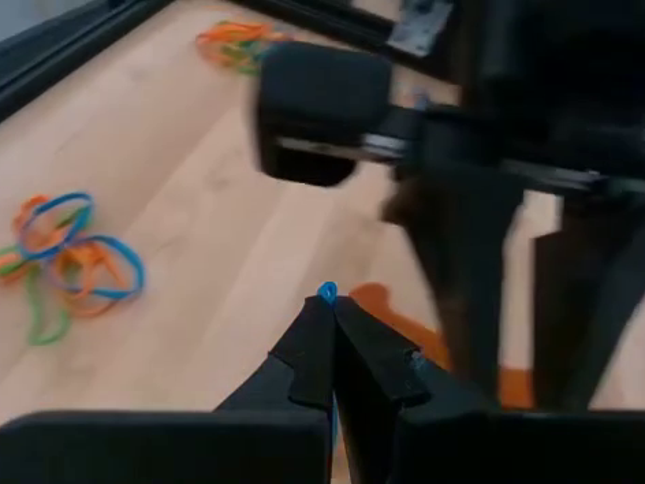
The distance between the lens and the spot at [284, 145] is 5 inches.
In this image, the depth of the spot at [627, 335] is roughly 15 inches.
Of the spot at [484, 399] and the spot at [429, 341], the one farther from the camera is the spot at [429, 341].
